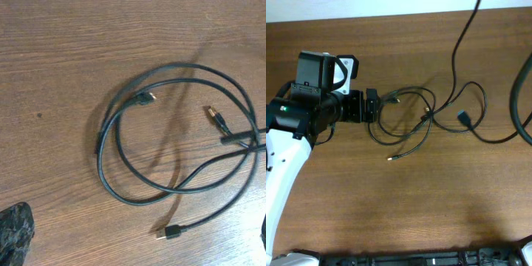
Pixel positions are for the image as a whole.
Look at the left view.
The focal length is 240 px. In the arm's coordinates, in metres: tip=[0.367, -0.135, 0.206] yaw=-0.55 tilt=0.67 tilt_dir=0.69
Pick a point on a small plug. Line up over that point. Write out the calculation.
Small plug: at (169, 233)
Spot straight below the gripper: (108, 188)
Offset right in the image ≈ 0.082 m
Offset up in the image ≈ -0.057 m
Image right, in the arm's axes = (cos(yaw), sin(yaw)) = (cos(-0.55), sin(-0.55)) = (0.853, -0.523)
Image up, in the arm's axes = (-sin(yaw), cos(yaw)) = (0.523, 0.853)
Move = offset right · image right + offset up · image up = 0.082 · (0.853, -0.523) + (-0.057) · (0.523, 0.853) = (0.040, -0.092) m
Goal = tip + move = (0.367, -0.135) + (0.040, -0.092) = (0.407, -0.227) m
Length of the move = √(0.040² + (-0.092)²) = 0.100 m
Lined up already (within 0.02 m)? 0.100 ≥ 0.02, so no
